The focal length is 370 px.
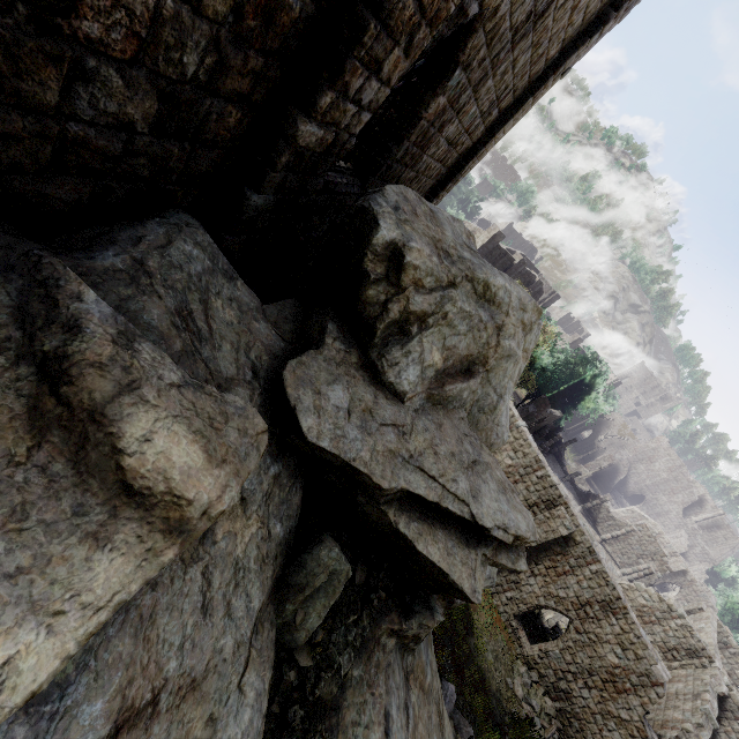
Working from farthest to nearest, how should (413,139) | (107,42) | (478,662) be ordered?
(478,662), (413,139), (107,42)

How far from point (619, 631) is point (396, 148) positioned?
22.8m

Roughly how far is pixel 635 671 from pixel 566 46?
2452cm

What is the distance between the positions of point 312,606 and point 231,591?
117cm

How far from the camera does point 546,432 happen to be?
43500 mm

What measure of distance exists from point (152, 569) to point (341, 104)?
14.6 ft

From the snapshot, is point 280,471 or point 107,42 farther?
point 280,471

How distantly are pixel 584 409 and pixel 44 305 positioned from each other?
46837 mm

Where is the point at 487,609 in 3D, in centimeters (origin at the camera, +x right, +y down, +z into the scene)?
(659, 1334, 2058)

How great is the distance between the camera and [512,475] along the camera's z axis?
22.0m

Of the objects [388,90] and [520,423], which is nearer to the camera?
[388,90]

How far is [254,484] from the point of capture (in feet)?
11.4

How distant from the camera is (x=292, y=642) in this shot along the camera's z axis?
372 cm

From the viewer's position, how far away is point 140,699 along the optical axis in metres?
2.14

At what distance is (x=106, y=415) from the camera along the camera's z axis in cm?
193

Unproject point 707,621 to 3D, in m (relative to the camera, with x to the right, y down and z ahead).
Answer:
(25.18, 18.81, 27.55)

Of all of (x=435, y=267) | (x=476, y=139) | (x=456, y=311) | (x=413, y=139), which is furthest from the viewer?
(x=476, y=139)

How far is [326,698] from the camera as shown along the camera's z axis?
3971mm

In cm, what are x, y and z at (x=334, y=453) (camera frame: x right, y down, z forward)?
(-38, 89, 394)

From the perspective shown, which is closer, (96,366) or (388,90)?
(96,366)

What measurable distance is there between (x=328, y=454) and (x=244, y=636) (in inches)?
66.4

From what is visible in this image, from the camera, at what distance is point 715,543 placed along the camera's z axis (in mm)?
65625

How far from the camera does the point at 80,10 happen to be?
2.03 metres
